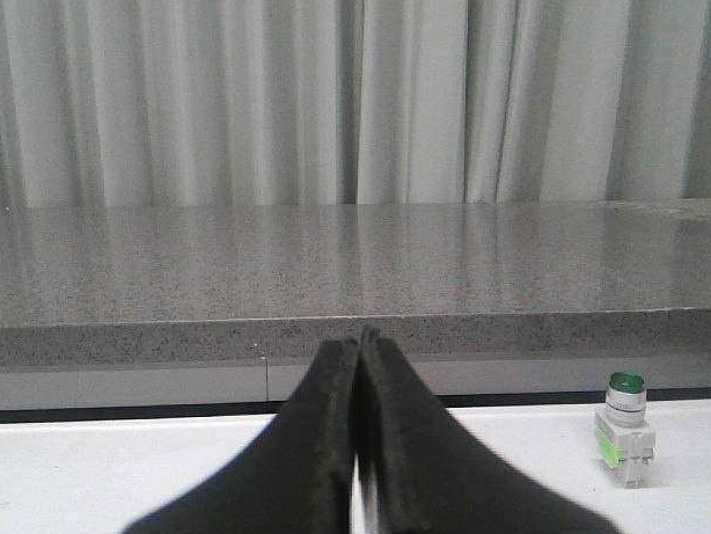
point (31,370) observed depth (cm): 52.3
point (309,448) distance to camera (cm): 7.8
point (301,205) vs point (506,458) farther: point (301,205)
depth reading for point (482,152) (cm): 111.5
